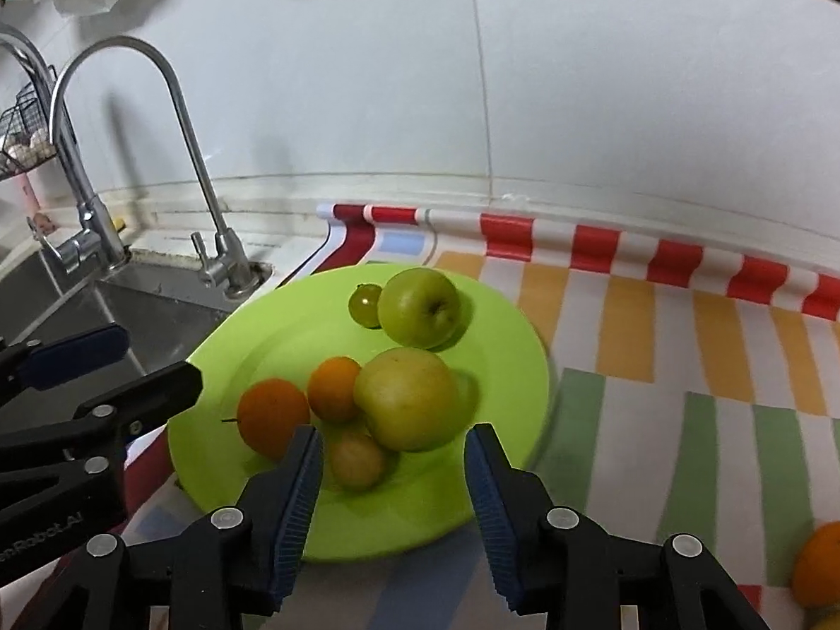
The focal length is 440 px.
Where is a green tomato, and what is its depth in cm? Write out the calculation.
Pixel: (365, 299)
Edge pixels: (363, 326), (365, 283)
Size in the image = √((365 − 363)² + (326 − 283)²) = 43 px
True size ≈ 2.8 cm
Depth = focal length × true size ÷ size in the image = 440 × 2.8 ÷ 43 = 28.7 cm
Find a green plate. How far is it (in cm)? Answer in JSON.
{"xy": [282, 334], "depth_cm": 29.5}
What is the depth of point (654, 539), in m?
0.153
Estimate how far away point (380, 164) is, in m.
0.370
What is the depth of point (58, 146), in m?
0.397
